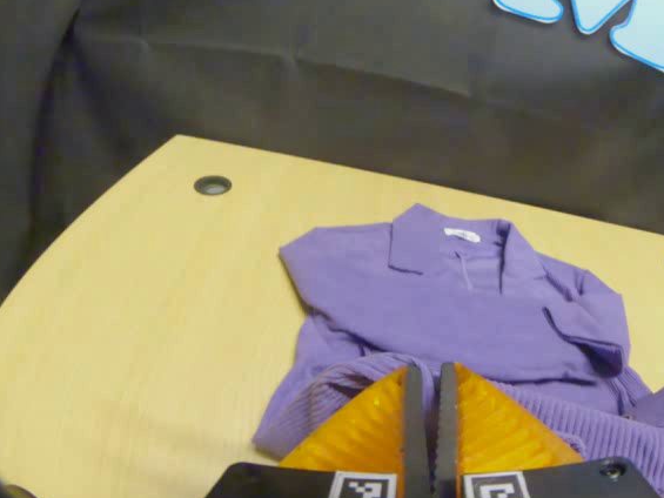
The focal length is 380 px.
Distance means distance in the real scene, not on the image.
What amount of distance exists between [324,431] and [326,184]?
0.606 meters

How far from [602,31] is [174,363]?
0.860 m

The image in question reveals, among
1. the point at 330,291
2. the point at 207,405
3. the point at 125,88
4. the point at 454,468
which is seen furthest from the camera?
the point at 125,88

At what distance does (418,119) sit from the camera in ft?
2.143

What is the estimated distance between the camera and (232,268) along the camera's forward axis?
45.8 centimetres

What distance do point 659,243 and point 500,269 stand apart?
0.537 meters

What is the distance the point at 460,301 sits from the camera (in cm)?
42.8

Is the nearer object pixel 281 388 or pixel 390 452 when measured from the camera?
pixel 390 452

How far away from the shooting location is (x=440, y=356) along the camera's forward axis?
13.59 inches

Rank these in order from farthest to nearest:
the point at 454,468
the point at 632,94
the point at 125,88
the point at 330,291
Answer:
the point at 125,88, the point at 632,94, the point at 330,291, the point at 454,468

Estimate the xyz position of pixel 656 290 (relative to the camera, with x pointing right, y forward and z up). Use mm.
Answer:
(584, 501, -110)

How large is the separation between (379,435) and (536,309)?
0.399 metres

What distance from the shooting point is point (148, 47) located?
664 mm

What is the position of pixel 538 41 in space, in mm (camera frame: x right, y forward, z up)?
(347, 496, 421)

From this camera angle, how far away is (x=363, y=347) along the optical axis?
0.363m

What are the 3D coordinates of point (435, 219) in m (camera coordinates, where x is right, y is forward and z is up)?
(0.170, 0.600, 0.055)

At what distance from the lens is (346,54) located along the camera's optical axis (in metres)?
0.604

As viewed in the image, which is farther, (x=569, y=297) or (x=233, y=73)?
(x=233, y=73)

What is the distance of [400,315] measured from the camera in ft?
1.314

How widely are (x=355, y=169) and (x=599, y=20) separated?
0.594 m

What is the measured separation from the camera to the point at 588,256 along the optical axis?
0.580 meters

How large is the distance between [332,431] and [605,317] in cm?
46.8

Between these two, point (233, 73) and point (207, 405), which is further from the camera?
point (233, 73)
